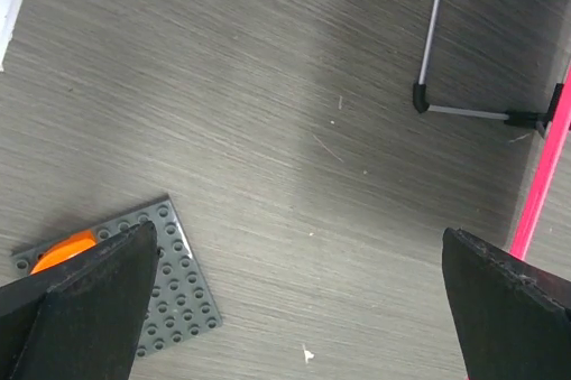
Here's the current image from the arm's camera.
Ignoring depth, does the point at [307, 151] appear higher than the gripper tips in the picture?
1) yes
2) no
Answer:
1
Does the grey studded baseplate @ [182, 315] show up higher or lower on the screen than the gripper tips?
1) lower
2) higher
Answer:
1
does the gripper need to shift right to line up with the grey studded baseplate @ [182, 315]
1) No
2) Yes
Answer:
1
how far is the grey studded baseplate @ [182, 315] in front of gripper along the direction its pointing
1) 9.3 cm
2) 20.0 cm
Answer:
1
